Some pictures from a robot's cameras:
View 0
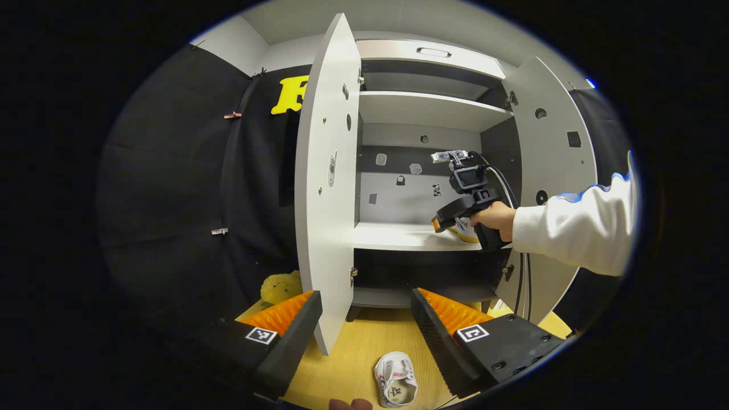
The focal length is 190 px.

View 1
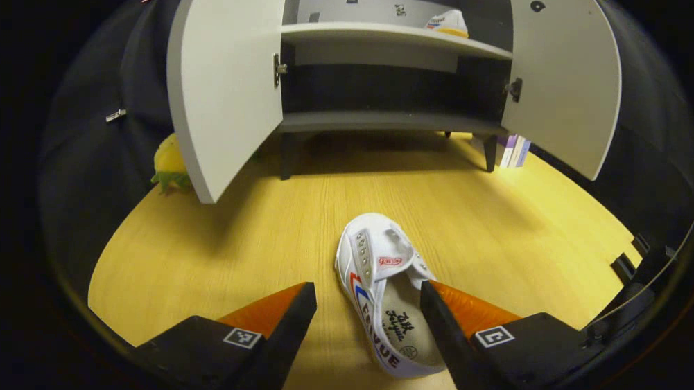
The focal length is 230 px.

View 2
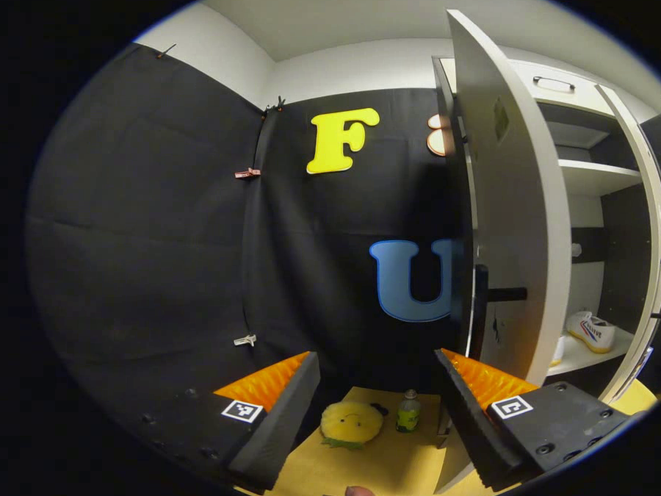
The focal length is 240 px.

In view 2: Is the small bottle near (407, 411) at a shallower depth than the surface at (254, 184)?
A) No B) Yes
B
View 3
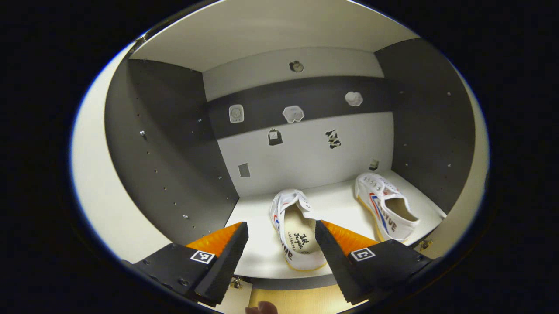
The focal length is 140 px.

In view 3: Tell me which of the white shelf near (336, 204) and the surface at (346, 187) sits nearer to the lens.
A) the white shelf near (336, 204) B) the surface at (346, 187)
A
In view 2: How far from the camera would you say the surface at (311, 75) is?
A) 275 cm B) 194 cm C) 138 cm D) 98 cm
D
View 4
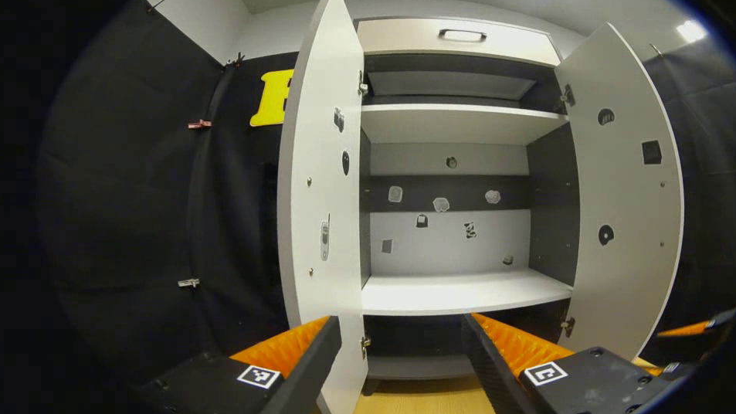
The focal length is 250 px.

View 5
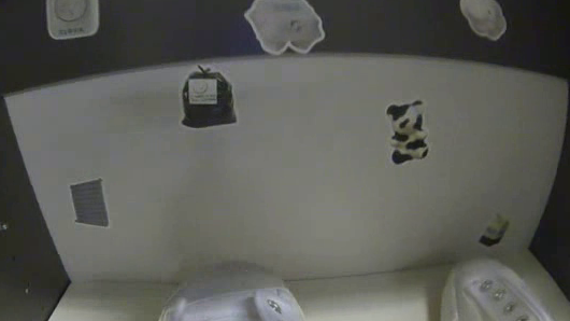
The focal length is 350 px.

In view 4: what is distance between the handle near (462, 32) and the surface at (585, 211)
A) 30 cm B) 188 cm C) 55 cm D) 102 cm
C
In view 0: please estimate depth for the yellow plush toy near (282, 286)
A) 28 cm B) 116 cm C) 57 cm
C
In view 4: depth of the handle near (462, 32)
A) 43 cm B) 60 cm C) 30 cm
A
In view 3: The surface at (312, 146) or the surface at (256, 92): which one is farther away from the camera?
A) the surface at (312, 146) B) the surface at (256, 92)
A
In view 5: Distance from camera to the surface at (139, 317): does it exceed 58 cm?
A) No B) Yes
A
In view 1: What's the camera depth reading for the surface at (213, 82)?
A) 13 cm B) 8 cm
A
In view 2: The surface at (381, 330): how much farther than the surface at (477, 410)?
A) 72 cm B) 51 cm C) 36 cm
A
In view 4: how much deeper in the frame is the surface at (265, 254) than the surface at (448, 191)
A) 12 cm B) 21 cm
B
